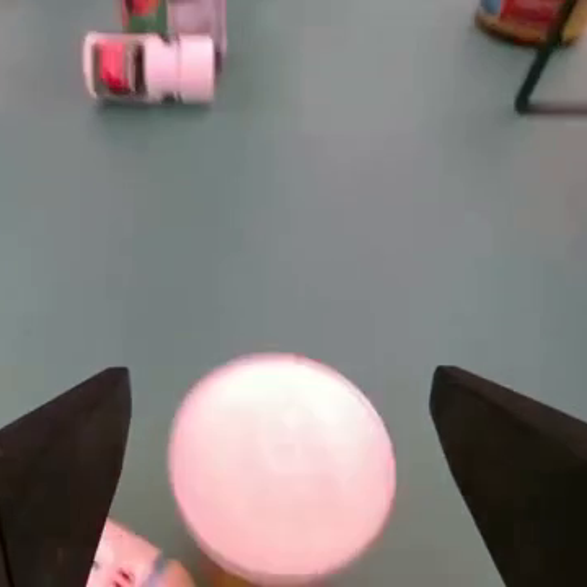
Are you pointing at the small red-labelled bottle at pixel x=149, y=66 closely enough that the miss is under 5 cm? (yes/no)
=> No
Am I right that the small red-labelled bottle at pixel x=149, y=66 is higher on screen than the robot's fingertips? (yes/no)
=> Yes
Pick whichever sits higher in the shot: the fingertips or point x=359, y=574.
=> The fingertips
